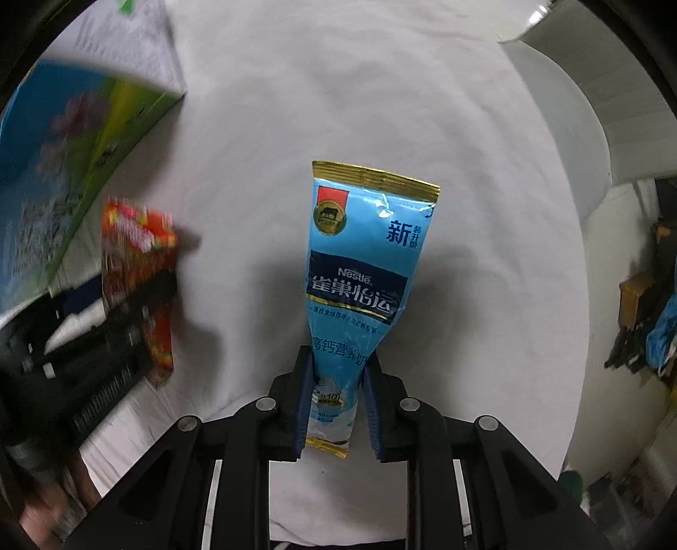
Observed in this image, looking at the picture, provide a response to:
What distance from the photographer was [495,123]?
0.352 feet

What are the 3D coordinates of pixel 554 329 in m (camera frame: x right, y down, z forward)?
(0.154, 0.030, 0.135)

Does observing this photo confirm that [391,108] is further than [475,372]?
No

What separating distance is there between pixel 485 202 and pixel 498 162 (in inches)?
1.05

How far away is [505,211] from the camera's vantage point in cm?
12.1

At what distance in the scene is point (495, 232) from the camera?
12.5 centimetres

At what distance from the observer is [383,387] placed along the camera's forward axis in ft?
0.288

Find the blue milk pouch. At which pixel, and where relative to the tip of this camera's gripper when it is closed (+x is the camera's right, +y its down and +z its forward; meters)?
(360, 270), offset (0.006, -0.042, -0.046)

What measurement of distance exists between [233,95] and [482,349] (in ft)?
0.739

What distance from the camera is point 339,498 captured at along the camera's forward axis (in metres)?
0.185

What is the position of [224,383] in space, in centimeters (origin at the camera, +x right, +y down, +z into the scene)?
(-8.3, 7.1, 17.0)

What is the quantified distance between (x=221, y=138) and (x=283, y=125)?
0.041m

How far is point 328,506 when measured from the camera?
0.191m

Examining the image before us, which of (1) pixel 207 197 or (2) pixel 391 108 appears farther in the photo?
(1) pixel 207 197

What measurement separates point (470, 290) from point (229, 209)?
0.487ft

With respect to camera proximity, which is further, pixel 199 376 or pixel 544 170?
pixel 199 376

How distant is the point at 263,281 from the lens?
150 mm

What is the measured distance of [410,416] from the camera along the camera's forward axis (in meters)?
0.069
